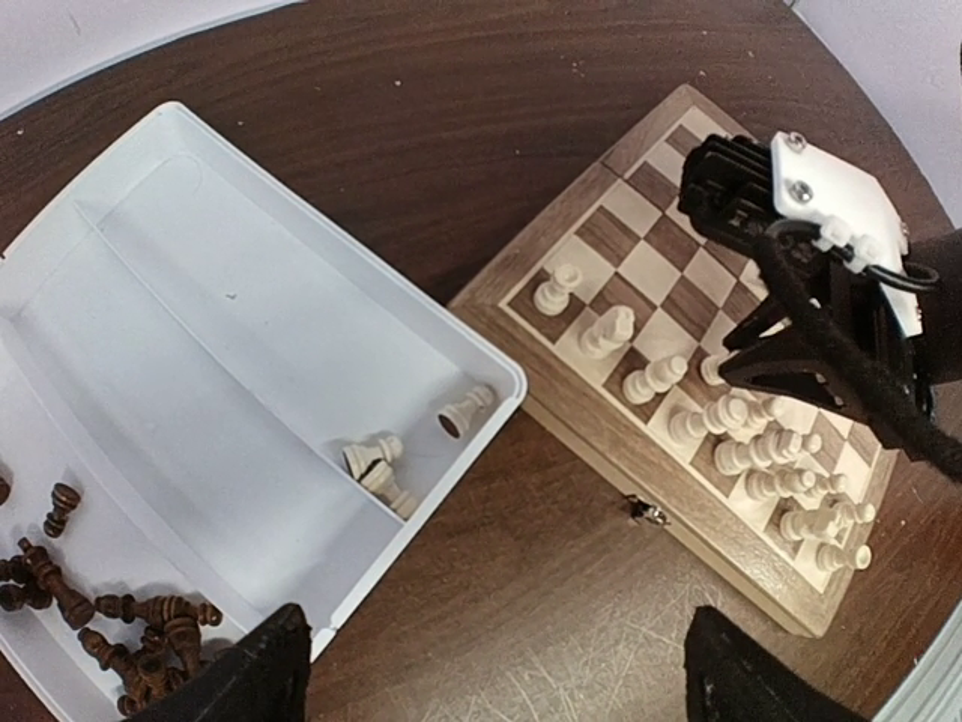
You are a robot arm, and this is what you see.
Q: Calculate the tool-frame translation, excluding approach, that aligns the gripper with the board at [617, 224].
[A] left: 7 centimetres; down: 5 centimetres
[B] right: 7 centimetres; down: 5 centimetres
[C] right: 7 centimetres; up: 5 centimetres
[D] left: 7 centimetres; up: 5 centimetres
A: C
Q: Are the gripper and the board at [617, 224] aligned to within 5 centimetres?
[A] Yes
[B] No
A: B
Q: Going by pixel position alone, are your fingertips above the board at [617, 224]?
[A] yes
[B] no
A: B
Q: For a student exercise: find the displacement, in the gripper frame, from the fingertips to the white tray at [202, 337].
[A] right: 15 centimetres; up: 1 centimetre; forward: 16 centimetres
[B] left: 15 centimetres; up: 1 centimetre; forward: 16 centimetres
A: B
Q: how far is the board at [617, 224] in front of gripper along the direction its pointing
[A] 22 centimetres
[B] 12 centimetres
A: A
